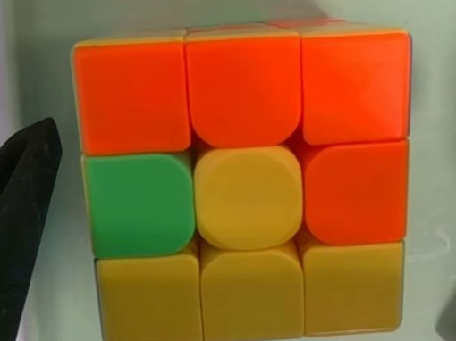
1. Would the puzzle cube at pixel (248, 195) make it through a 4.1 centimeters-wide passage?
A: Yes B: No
A
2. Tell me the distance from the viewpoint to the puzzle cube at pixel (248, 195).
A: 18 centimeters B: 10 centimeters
B
